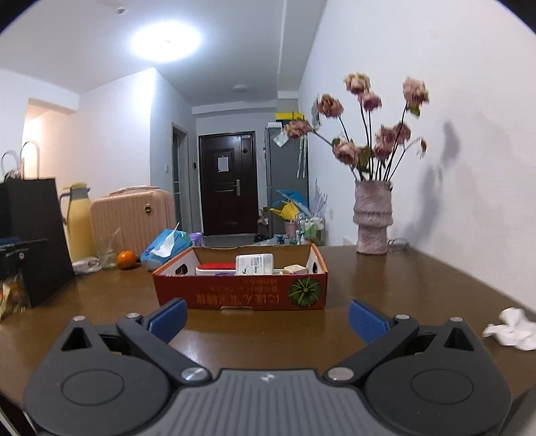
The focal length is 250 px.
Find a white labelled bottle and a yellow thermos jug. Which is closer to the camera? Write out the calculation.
White labelled bottle: at (255, 264), depth ≈ 54.8 cm
Yellow thermos jug: at (78, 224), depth ≈ 73.8 cm
Compare the depths: 54.8 < 73.8
Closer to the camera: white labelled bottle
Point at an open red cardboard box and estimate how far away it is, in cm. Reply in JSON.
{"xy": [241, 291], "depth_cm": 43.2}
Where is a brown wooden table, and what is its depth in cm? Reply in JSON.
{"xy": [385, 288], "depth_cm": 50.1}
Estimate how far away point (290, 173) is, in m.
3.227
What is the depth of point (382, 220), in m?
0.718
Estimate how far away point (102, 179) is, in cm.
268.5
